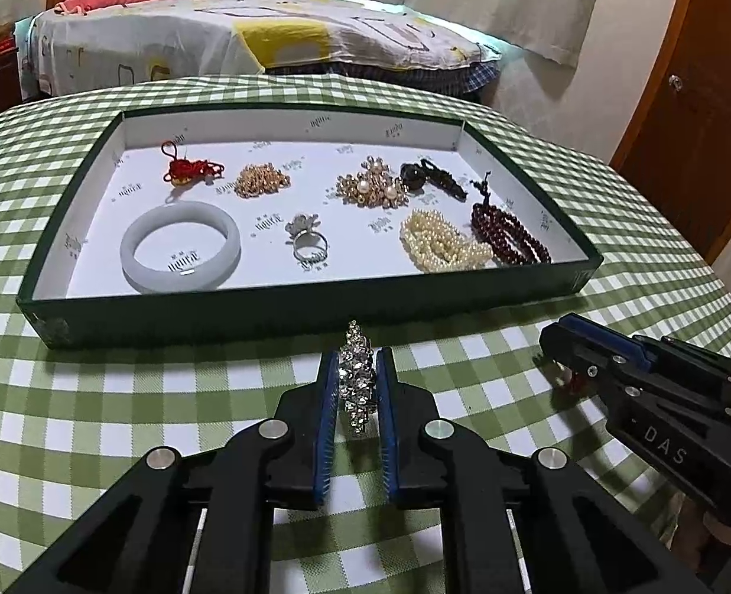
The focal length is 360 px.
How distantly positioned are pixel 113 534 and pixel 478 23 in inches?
72.51

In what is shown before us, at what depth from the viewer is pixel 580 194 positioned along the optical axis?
1.243ft

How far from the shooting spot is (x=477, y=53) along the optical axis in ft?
3.984

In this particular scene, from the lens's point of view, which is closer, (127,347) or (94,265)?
(127,347)

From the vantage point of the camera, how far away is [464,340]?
187 mm

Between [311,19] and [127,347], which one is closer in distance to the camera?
[127,347]

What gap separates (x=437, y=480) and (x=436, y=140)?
0.337 metres

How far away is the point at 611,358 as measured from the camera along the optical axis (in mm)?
134

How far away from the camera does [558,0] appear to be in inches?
39.39

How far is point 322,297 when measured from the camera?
148 millimetres

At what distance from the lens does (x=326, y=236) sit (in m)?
0.217

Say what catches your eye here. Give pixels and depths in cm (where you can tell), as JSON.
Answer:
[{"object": "green tray", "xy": [299, 317], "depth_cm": 15.4}, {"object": "white jade bangle", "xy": [179, 256]}, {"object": "pearl brooch", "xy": [371, 187], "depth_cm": 24.5}, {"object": "gold chain", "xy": [260, 181]}, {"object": "rhinestone brooch", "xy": [354, 380], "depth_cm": 13.0}, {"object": "red knot charm", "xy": [188, 170], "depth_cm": 21.7}]

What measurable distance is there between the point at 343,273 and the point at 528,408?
12.2cm

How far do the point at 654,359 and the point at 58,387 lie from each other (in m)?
0.286

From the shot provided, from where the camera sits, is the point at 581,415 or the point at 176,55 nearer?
the point at 581,415

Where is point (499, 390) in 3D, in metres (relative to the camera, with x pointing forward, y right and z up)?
(0.169, 0.067, -0.047)

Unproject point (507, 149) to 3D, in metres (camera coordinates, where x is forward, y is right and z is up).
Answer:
(0.414, 0.183, 0.186)

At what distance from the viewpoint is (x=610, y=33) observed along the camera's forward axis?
1.008 meters
